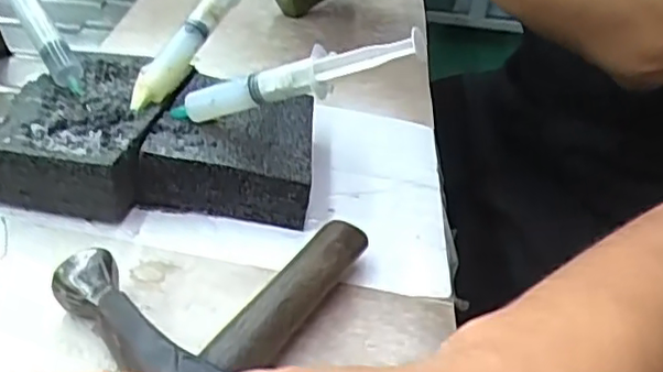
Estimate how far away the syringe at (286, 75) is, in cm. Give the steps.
Edges: (180, 119), (418, 27)
Physical size ≈ 12.8 cm
Apparent size = √((418 − 180)² + (119 − 27)²) = 255 px
Focal length ≈ 710 px
Distance from the camera = focal length × physical size ÷ apparent size = 710 × 12.8 ÷ 255 = 35.6 cm
